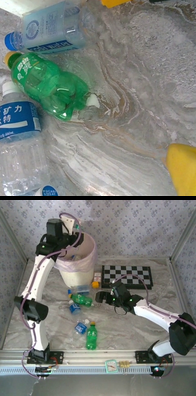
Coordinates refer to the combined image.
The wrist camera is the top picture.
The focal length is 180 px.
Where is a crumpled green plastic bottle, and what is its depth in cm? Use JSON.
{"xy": [51, 86], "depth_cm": 21.7}
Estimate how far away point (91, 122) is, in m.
0.243
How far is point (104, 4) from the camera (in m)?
0.245
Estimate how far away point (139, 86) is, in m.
0.214
